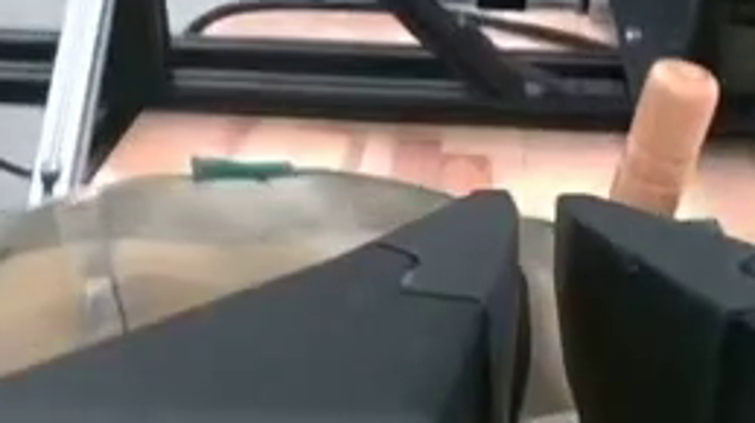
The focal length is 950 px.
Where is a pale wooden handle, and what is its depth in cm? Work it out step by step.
Position in the image: (663, 141)
Edge pixels: (629, 124), (701, 148)
Apparent span = √((701 - 629)² + (148 - 124)²) = 76 px
True span ≈ 1.8 cm
Depth = focal length × true span / apparent span = 950 × 1.8 / 76 = 22.5 cm
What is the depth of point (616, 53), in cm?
63.0
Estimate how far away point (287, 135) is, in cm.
56.5
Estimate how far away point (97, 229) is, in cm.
23.6
